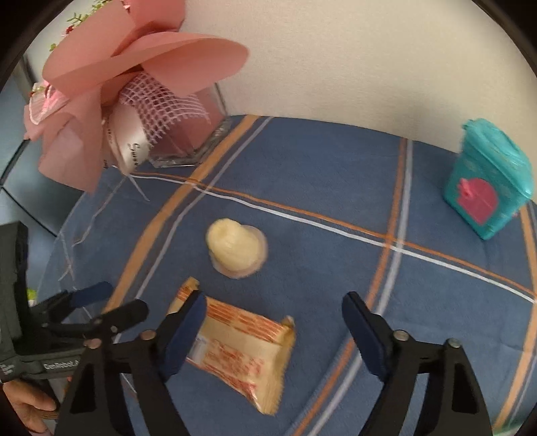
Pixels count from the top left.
Which one is deeper in the image, the pale yellow jelly cup at (235, 247) or the blue plaid tablecloth at (319, 174)?
the blue plaid tablecloth
With the gripper opened to 100 mm, will the pale yellow jelly cup at (235, 247) fit between the fingers?
yes
Could you estimate how far the orange-and-cream wrapped snack packet at (241, 348) is from the camera?
103 mm
